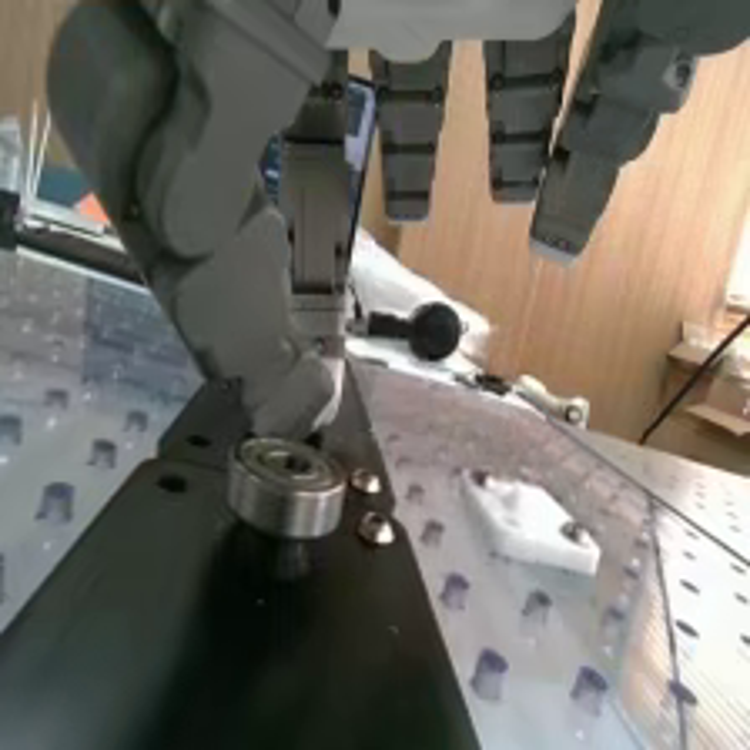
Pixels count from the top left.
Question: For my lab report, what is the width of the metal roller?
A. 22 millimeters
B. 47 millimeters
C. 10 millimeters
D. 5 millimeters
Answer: A. 22 millimeters

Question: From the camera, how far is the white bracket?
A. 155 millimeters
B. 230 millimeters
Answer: A. 155 millimeters

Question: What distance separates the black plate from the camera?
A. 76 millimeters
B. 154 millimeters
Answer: A. 76 millimeters

